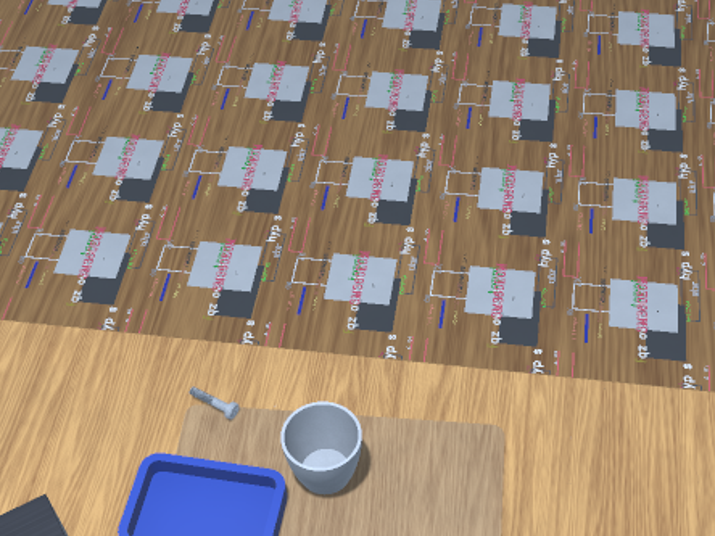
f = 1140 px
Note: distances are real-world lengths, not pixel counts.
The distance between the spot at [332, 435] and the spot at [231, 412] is 7.1 centimeters.
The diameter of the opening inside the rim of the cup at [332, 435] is 4.5 centimeters.
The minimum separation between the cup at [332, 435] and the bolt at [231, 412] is 5.3 centimeters.
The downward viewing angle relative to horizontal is 50°.
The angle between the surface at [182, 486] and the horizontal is 0°.
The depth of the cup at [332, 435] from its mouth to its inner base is 4.1 centimeters.
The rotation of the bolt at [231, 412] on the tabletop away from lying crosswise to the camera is 31°.
